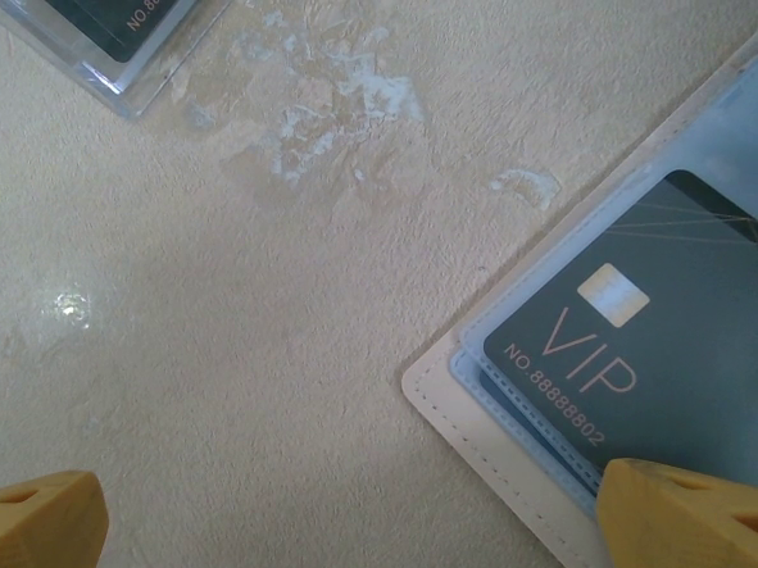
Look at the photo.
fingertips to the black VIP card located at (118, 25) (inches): 5.2
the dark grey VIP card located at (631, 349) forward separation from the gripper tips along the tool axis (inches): 0.7
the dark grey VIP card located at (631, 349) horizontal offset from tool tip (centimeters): right: 5.7
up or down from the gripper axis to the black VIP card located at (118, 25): up
